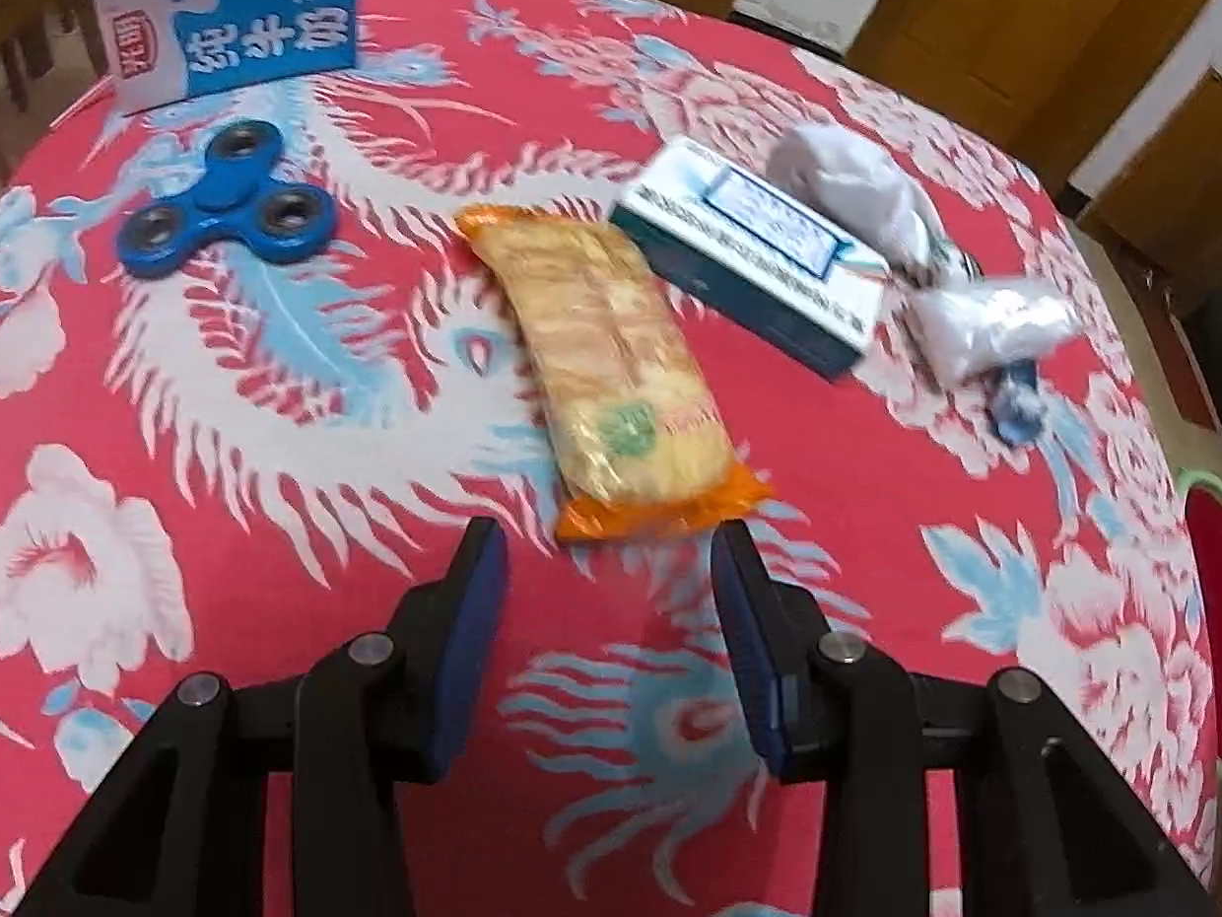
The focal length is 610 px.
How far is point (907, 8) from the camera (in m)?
1.338
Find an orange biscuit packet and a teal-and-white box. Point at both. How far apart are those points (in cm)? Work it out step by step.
Orange biscuit packet: pixel (615, 368), depth ≈ 14.3 cm
Teal-and-white box: pixel (753, 259), depth ≈ 17.7 cm
Offset across the image ≈ 5.3 cm
Depth offset = 17.7 - 14.3 = 3.4 cm
Straight-line distance = √(offset across the image² + depth offset²) = √(5.3² + 3.4²) = 6.3 cm
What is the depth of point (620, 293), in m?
0.158
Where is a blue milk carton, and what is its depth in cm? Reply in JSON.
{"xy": [231, 13], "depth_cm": 16.3}
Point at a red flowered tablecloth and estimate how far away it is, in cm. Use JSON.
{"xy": [231, 417], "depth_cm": 13.0}
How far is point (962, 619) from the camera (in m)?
0.153
